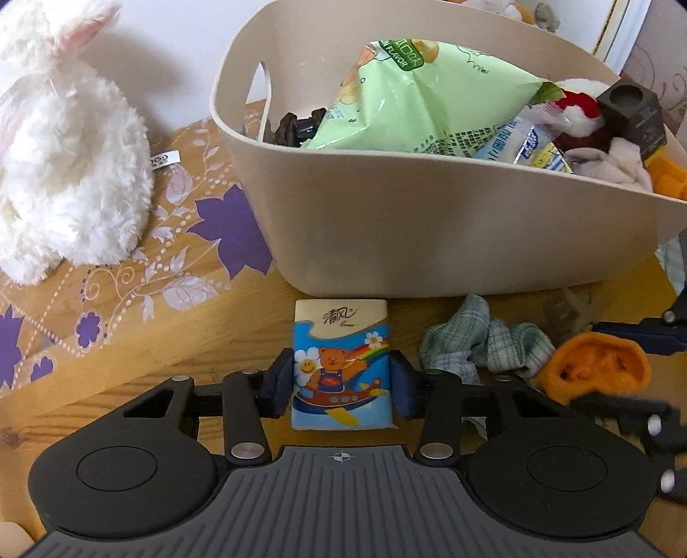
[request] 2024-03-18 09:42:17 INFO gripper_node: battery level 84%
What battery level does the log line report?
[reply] The log line reports a battery level of 84%.
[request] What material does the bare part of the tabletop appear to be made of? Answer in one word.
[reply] Wood
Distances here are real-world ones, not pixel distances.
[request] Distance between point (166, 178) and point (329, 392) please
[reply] 0.218 meters.
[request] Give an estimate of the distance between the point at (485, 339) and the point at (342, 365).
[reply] 0.079 meters.
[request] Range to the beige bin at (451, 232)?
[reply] 0.107 meters.
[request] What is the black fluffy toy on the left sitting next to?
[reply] The fluffy toy is white, not black; it's beside the beige bin.
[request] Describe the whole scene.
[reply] A black two-fingered gripper is positioned around a small colourful packet with a cartoon bear on it, on a table partly covered by a floral cloth. Behind it is a beige bin filled with assorted items, including a light green bag. A fluffy white toy sits to the left, and a checked cloth and an orange object lie to the right.
